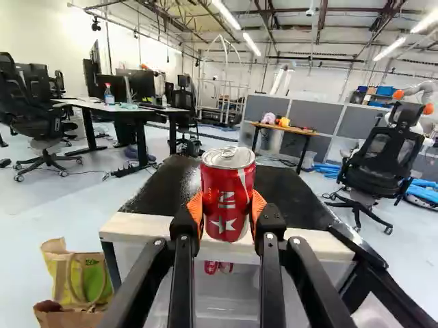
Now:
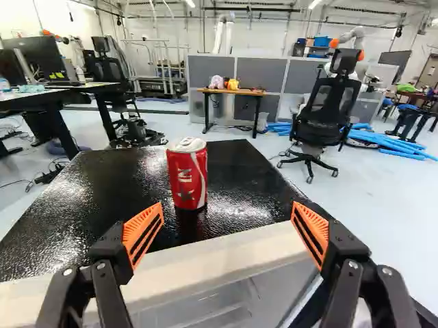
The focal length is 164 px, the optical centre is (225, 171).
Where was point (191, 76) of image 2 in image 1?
[246, 111]
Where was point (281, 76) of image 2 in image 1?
[335, 120]
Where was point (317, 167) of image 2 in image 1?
[367, 218]
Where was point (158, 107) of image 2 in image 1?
[213, 133]
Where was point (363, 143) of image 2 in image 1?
[428, 204]
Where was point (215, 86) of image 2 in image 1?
[267, 122]
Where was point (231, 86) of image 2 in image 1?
[282, 123]
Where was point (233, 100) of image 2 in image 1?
[281, 136]
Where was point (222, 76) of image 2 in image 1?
[275, 113]
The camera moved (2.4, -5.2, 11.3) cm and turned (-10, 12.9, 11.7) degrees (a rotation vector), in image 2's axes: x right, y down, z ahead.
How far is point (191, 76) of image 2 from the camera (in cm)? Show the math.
Match in image 1: (246, 111)
Lens distortion: small
Corrected for the turn = (246, 111) rotated by (10, -12.9, -11.7) degrees = (192, 76)
Disparity in x = 192 - 191 = 1 px, too small to triangulate
Estimated depth ≈ 288.0 cm
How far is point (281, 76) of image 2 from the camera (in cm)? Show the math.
Match in image 1: (335, 120)
Lens distortion: small
Corrected for the turn = (335, 120) rotated by (10, -12.9, -11.7) degrees = (280, 77)
Disparity in x = 280 - 281 = -1 px, too small to triangulate
Estimated depth ≈ 275.0 cm
